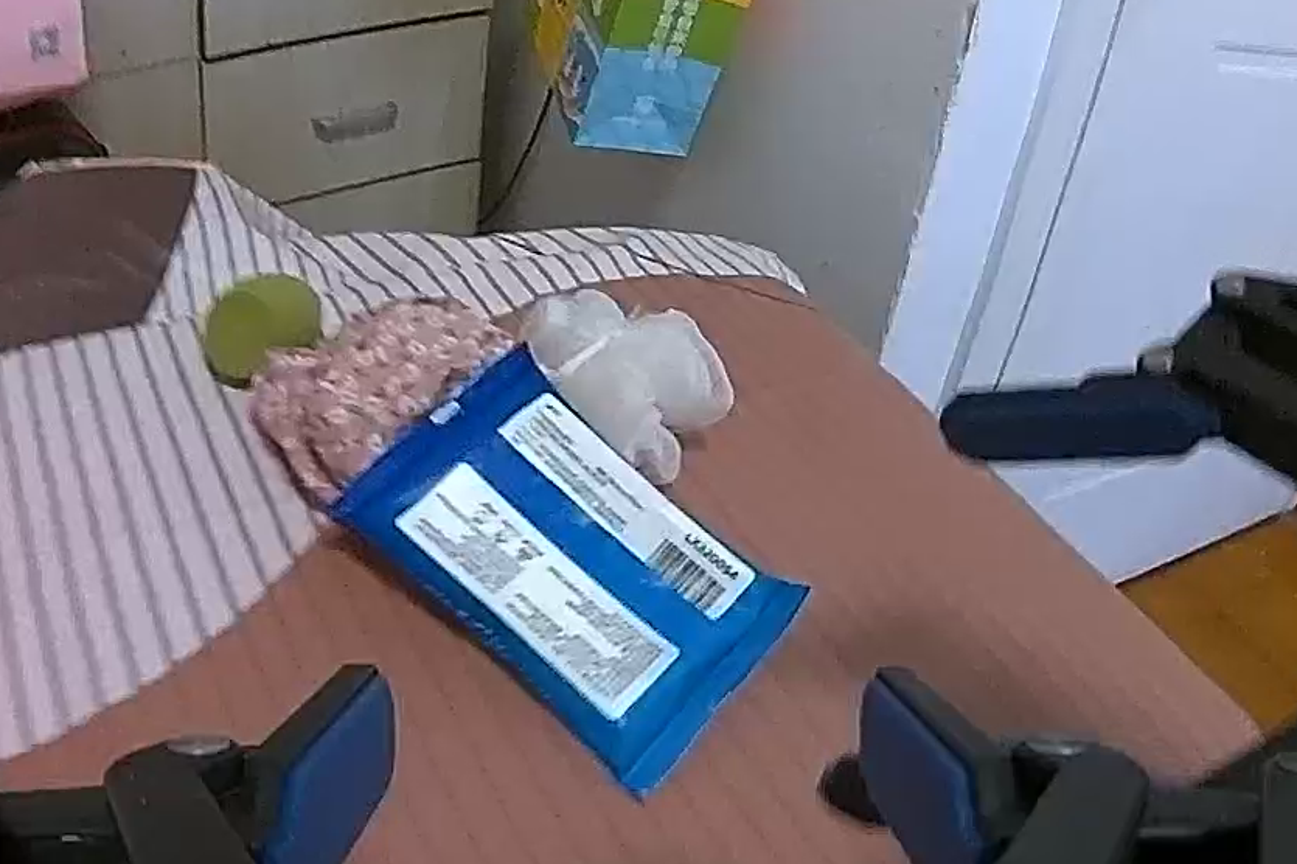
Operator: Printed on a clear overhead transparency and flipped over, which side of the blue wipes pack at (511, 515) would the green ball at (271, 311) show up on, left or right?
A. left
B. right
Robot: B.
Operator: If someone looks at a mirrored copy of this photo, which side, left or right, should they search for the floral pink cloth at (331, 403)?
A. right
B. left
Robot: A.
Operator: In a horizontally flipped copy of this image, which side of the green ball at (271, 311) would the blue wipes pack at (511, 515) be on, right or left?
A. left
B. right
Robot: A.
